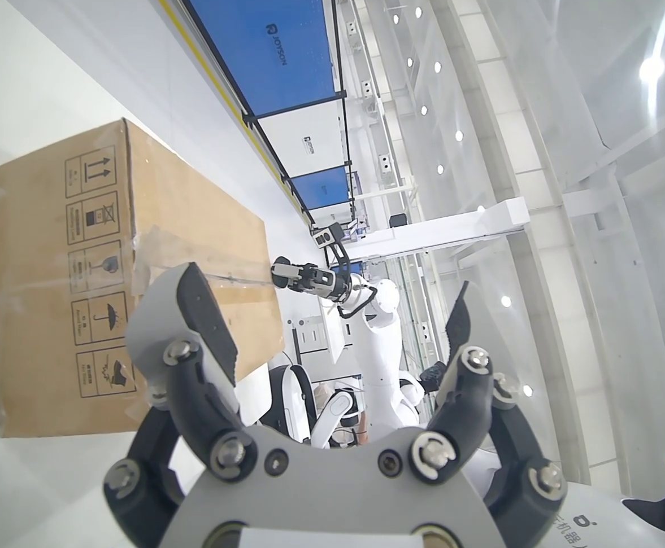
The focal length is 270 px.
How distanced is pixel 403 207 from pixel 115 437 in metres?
6.806

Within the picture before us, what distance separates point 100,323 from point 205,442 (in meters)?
0.183

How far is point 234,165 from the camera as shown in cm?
250.8

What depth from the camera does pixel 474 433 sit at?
2.52 inches

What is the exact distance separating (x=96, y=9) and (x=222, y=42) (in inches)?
46.33

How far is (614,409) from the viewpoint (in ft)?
13.449

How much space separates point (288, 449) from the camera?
0.063 m

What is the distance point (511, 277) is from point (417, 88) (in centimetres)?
467.2

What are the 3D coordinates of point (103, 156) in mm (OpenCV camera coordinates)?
(-177, -91, 199)

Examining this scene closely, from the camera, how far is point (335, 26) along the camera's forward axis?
2107 mm

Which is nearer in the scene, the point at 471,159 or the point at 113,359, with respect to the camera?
the point at 113,359

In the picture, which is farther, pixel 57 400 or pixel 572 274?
pixel 572 274

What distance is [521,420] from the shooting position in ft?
0.237

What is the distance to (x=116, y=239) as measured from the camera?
0.192m

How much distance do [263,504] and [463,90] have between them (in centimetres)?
676.2

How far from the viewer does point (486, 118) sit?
16.256ft

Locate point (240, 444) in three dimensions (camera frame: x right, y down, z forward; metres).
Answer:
(-0.021, 0.040, 0.062)

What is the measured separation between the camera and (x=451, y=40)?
16.115 feet

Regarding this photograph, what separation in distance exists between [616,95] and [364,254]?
4.504 meters

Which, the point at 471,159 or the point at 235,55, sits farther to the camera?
the point at 471,159

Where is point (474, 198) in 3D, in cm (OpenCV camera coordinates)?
(291.7, -155.1, 548.3)

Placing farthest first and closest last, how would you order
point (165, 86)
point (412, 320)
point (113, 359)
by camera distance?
point (412, 320) → point (165, 86) → point (113, 359)

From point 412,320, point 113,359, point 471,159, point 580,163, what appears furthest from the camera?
point 412,320
